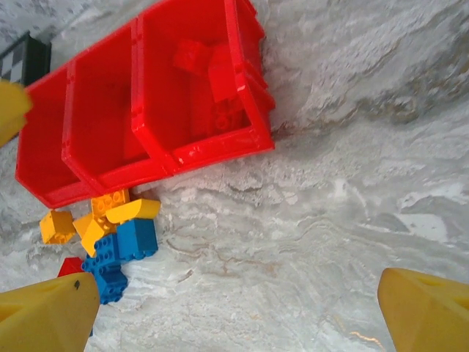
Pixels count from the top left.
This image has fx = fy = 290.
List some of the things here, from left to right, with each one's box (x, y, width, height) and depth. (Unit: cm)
1. yellow toy block: [0, 80, 32, 67], 16.7 cm
2. black checkered box: [0, 32, 51, 54], 53.9 cm
3. red plastic bin: [15, 67, 78, 141], 41.6 cm
4. yellow toy block: [40, 210, 35, 34], 41.1 cm
5. red toy block: [57, 257, 27, 20], 38.7 cm
6. red plastic bin: [62, 20, 107, 174], 37.3 cm
7. yellow toy block: [73, 213, 20, 25], 38.6 cm
8. yellow toy block: [81, 217, 35, 40], 36.0 cm
9. blue toy block: [81, 254, 16, 20], 37.4 cm
10. yellow toy block: [91, 189, 39, 29], 38.2 cm
11. blue toy block: [94, 265, 34, 39], 34.2 cm
12. blue toy block: [94, 233, 27, 34], 33.4 cm
13. yellow toy block: [106, 199, 54, 25], 33.6 cm
14. blue toy block: [117, 219, 41, 42], 32.6 cm
15. red plastic bin: [132, 0, 143, 173], 34.5 cm

